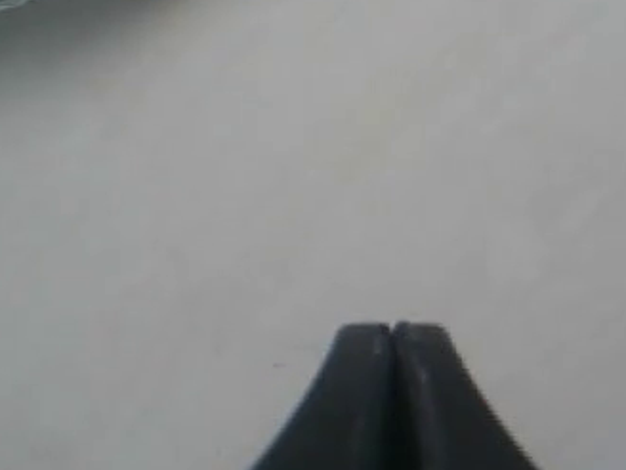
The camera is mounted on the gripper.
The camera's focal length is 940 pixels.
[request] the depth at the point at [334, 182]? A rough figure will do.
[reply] Around 12 in.
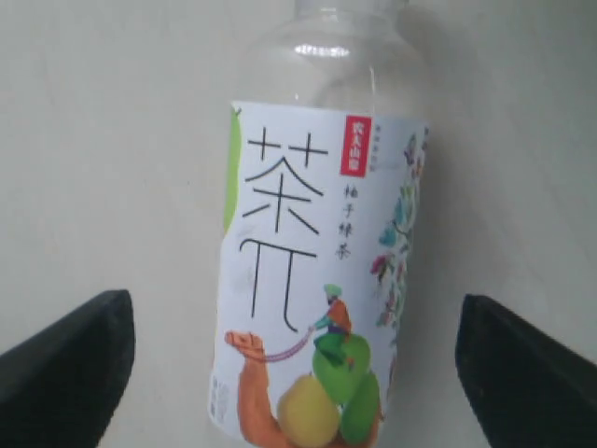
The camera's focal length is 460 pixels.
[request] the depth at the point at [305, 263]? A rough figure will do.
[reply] Around 5 in.
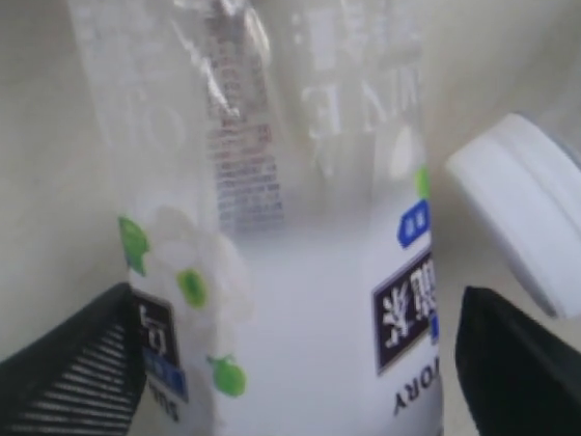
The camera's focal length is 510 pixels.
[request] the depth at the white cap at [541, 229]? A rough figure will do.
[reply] Around 3 in.
